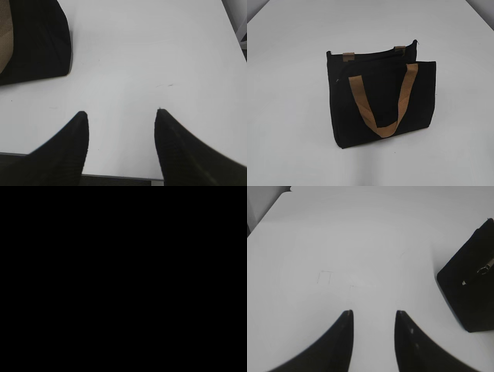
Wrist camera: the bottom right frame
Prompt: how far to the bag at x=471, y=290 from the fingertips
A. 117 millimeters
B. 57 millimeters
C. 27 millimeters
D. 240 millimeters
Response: D. 240 millimeters

